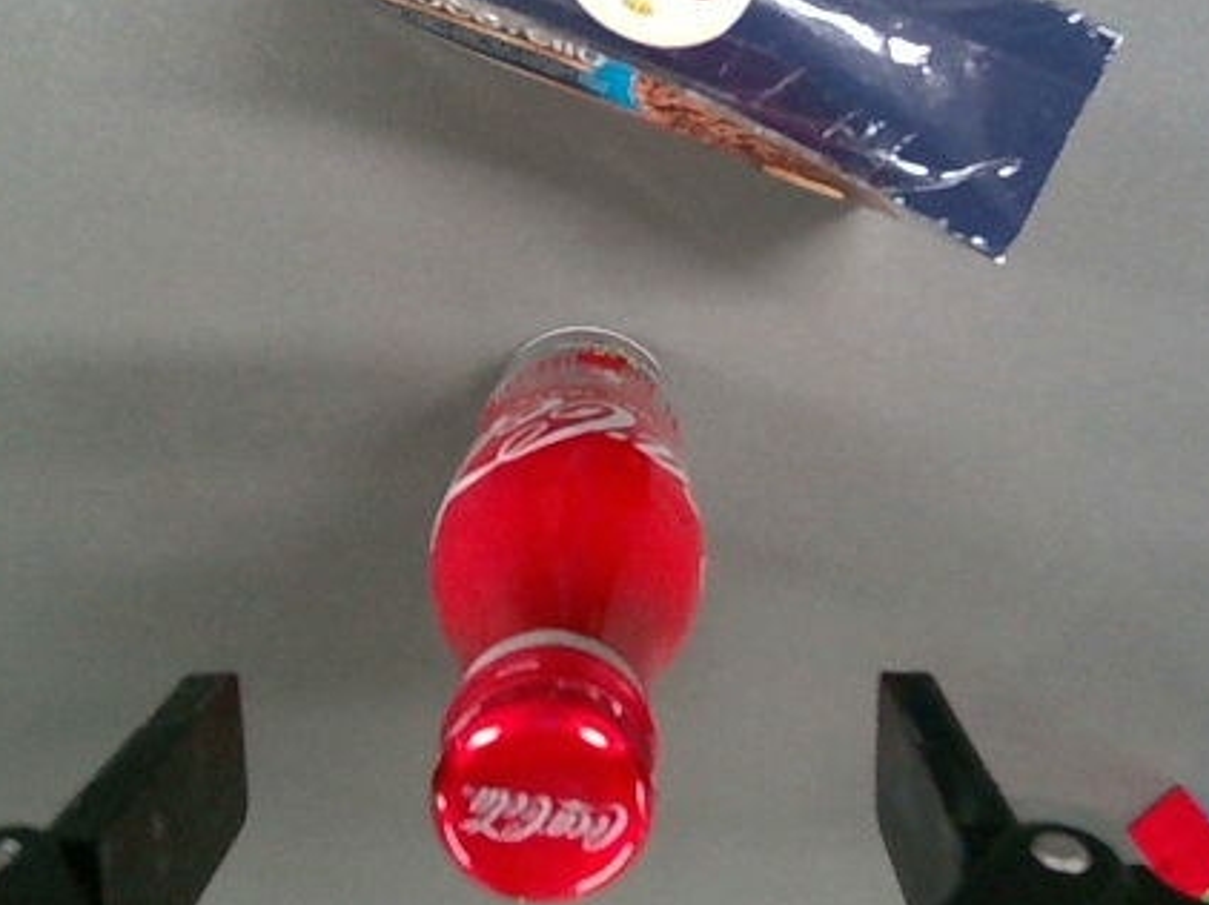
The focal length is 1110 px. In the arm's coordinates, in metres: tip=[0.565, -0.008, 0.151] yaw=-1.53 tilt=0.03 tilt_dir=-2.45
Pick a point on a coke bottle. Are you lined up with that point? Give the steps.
Coke bottle: pixel (557, 617)
Spot straight below the gripper: (549, 695)
Error right in the picture ≈ 0.000 m
Error up in the picture ≈ 0.007 m
Picture right, in the arm's axes = (cos(yaw), sin(yaw)) = (cos(-1.53), sin(-1.53)) = (0.041, -0.999)
Picture up, in the arm's axes = (-sin(yaw), cos(yaw)) = (0.999, 0.041)
Move = error right × picture right + error up × picture up = 0.000 × (0.041, -0.999) + 0.007 × (0.999, 0.041) = (0.007, 0.000) m
New position = tip + move = (0.565, -0.008) + (0.007, 0.000) = (0.572, -0.008) m
Length of the move = √(0.007² + 0.000²) = 0.007 m
Lined up (within 0.02 m)? 0.007 < 0.02, so yes
